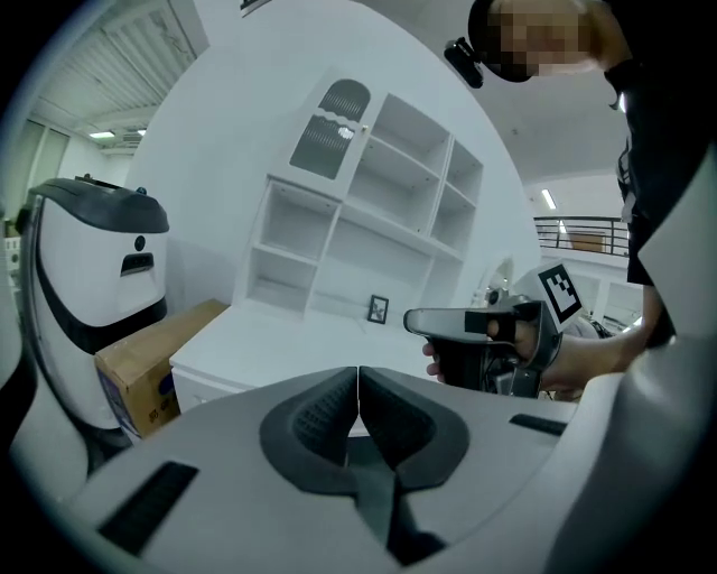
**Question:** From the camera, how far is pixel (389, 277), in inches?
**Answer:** The camera is 41.0 inches from pixel (389, 277).

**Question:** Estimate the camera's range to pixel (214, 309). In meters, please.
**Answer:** About 0.632 meters from the camera.

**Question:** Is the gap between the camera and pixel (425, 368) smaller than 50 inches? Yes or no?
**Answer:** yes

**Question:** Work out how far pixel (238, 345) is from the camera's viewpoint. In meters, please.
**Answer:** Its depth is about 0.384 meters.

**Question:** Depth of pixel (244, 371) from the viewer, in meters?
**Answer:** 0.314 meters, roughly.

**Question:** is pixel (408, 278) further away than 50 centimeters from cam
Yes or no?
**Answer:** yes

